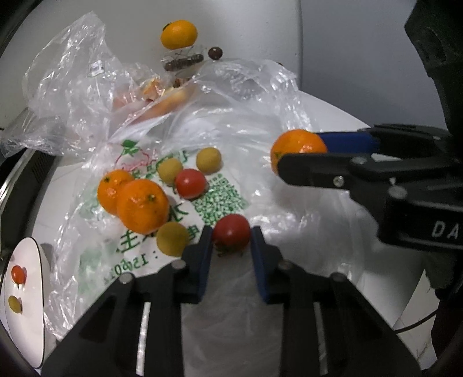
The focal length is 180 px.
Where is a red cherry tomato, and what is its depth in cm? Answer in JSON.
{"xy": [231, 233], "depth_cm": 10.9}
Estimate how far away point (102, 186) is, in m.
0.134
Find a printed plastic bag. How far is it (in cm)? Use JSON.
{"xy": [220, 197], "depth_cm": 16.1}
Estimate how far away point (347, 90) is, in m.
0.357
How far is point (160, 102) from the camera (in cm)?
17.1
